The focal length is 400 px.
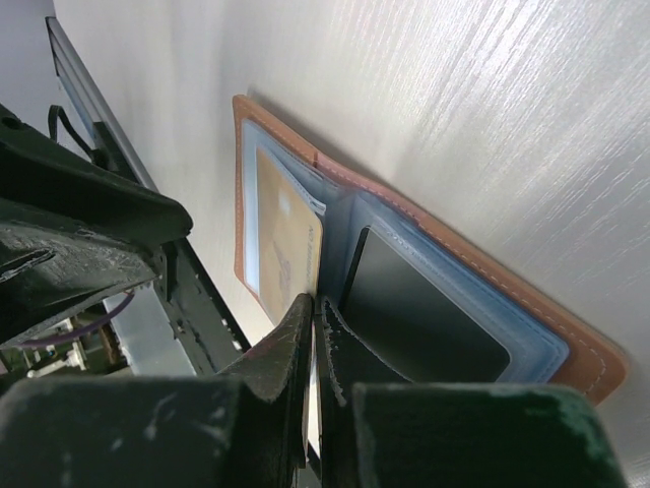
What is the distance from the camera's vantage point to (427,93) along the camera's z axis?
0.102m

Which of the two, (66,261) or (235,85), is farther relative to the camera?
(235,85)

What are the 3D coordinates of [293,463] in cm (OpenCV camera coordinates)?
(-0.5, 3.3, 6.0)

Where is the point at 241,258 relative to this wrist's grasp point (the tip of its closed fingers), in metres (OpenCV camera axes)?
(-0.039, -0.014, 0.055)

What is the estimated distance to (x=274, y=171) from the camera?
0.147 metres

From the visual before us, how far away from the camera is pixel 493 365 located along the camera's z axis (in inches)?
3.97

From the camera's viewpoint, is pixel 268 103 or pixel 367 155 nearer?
pixel 367 155

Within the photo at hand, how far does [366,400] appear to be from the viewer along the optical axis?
33 mm

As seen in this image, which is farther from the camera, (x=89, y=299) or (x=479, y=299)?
(x=89, y=299)

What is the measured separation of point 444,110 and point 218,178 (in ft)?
0.489

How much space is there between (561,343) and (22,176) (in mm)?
190

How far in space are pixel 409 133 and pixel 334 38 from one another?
41mm

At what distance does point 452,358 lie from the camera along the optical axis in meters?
0.112

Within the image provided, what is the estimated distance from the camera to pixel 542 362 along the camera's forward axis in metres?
0.090

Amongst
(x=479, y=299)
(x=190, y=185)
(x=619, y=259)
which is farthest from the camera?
(x=190, y=185)

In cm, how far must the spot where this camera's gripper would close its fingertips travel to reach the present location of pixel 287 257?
2.1

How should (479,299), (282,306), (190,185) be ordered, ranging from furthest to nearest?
(190,185)
(282,306)
(479,299)

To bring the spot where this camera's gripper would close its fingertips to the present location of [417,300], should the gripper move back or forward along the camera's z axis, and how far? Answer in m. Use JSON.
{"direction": "back", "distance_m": 0.032}

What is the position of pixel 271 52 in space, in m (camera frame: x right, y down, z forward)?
(-0.020, -0.073, 0.149)

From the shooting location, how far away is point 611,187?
0.076 m

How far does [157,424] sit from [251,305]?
20.5cm

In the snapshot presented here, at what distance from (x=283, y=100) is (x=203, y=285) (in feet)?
0.586

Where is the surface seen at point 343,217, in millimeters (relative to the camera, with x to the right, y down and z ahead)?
(6, -10, 130)

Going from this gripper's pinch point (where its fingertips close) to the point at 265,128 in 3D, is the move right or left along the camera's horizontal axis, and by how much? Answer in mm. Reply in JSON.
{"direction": "left", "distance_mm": 19}

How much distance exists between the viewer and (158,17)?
0.224 meters

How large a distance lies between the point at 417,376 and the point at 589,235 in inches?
2.66

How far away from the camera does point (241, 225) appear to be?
0.192m
